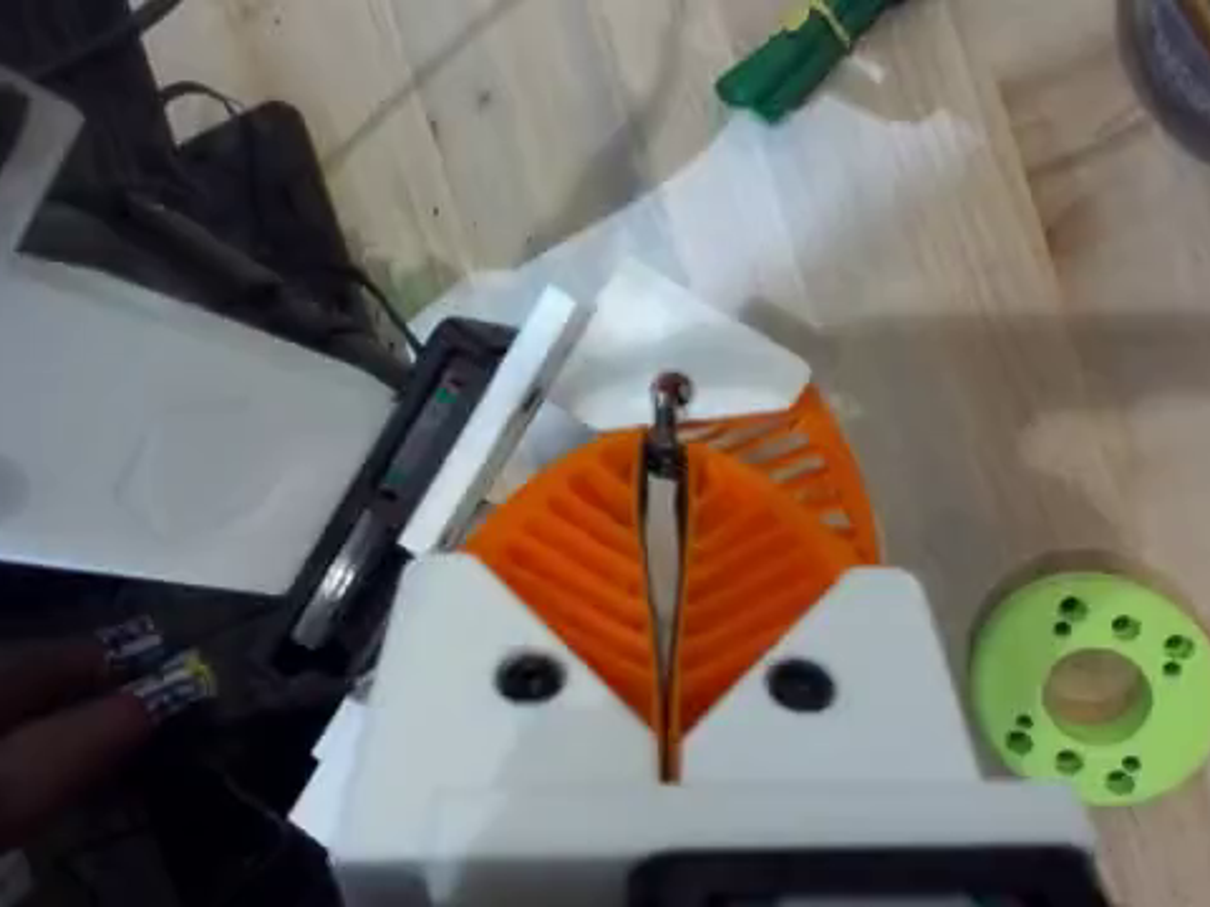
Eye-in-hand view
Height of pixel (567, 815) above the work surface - 33 cm
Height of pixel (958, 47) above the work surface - 0 cm
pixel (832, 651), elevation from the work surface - 30 cm
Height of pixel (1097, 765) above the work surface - 2 cm
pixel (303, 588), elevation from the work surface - 20 cm
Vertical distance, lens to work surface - 39 cm
